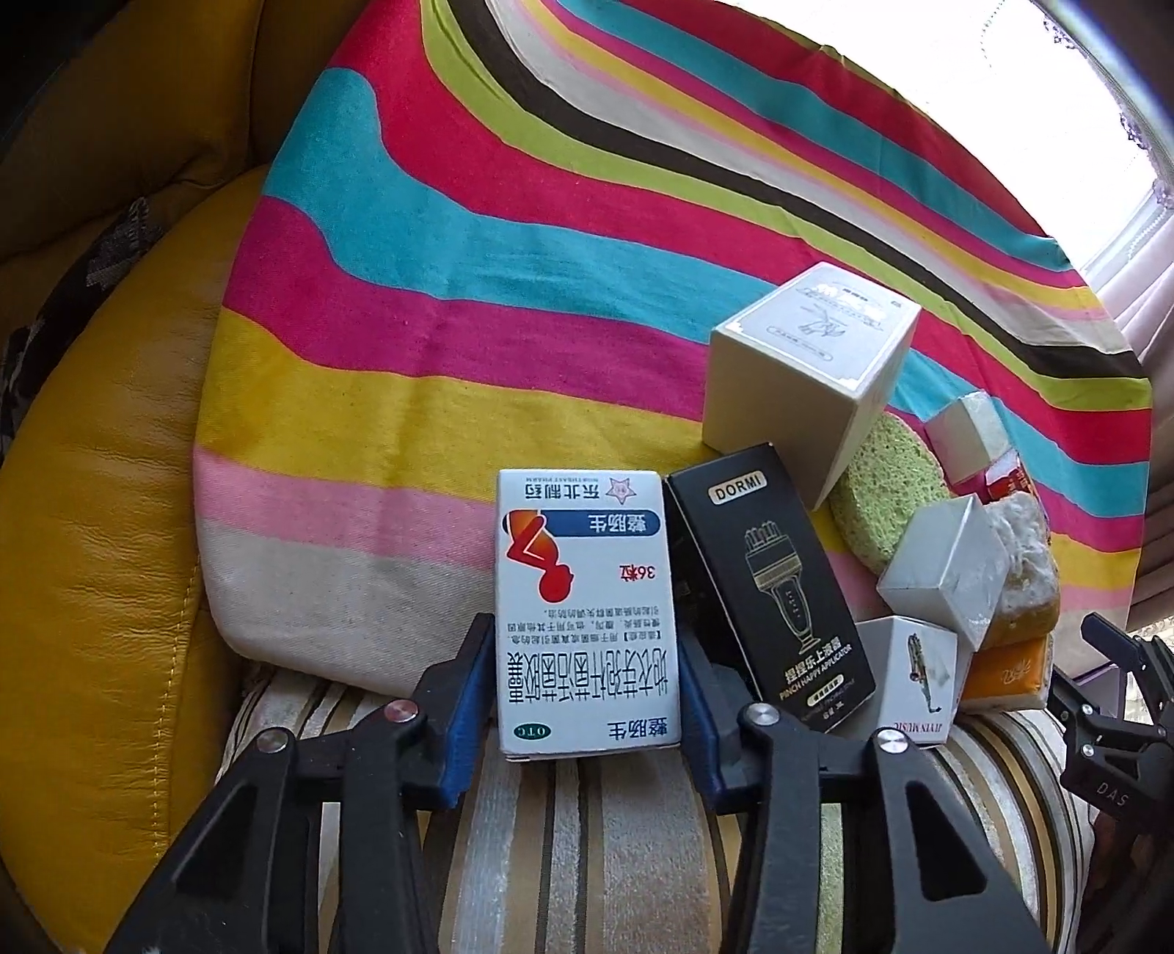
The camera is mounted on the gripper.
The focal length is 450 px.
If each half of the frame held a separate inventory, which half's inventory, left or right, would be missing the black DORMI box located at x=770, y=588? left
If you cut the photo in half but wanted to keep the part of the black DORMI box located at x=770, y=588, which half would you keep, left or right? right
